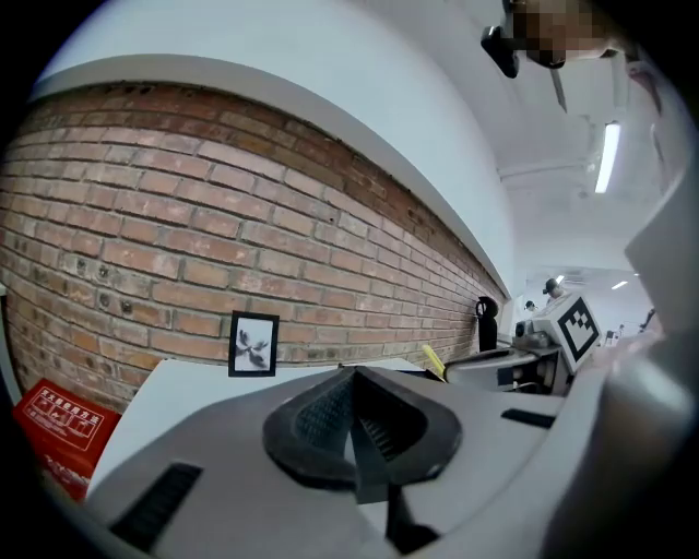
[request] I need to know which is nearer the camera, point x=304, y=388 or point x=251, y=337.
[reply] point x=304, y=388
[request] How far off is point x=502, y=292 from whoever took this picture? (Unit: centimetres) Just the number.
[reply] 193.8
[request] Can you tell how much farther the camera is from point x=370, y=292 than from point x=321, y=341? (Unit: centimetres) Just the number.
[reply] 9.2
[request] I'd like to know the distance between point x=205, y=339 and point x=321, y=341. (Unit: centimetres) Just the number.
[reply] 30.7
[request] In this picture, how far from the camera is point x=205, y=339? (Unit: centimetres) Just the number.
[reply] 30.1
